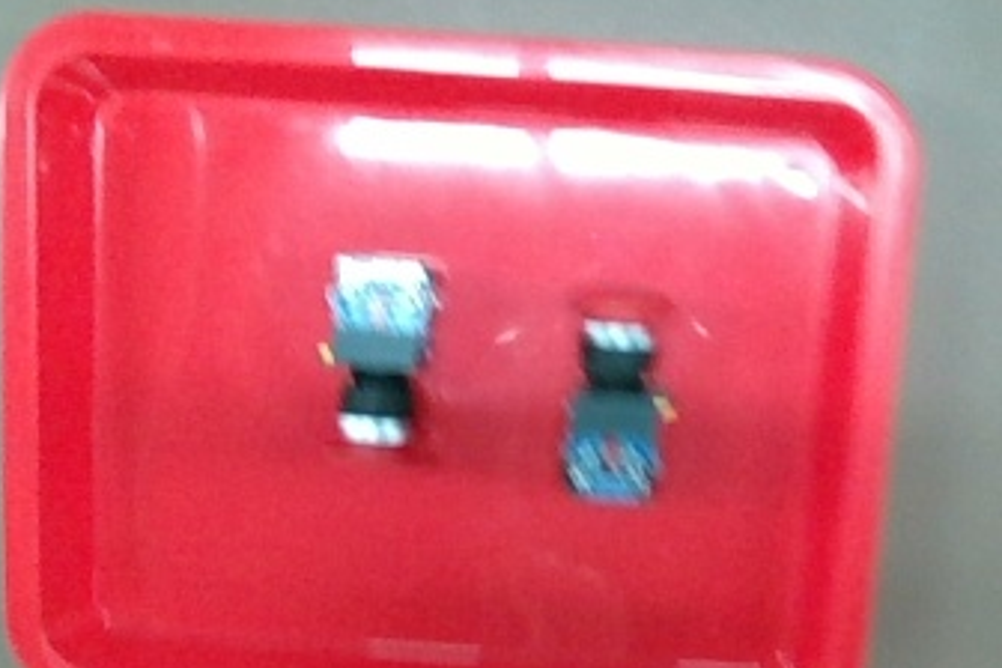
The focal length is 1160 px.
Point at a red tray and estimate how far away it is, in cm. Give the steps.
Pixel: (216, 559)
Edge pixels: (4, 354), (893, 416)
Size in the image = √((893 - 4)² + (416 - 354)²) = 891 px
Physical size ≈ 33.2 cm
Depth = focal length · physical size / size in the image = 1160 · 33.2 / 891 = 43.2 cm
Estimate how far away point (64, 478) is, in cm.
45.0
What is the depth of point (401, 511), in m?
0.46
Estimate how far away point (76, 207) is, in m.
0.44
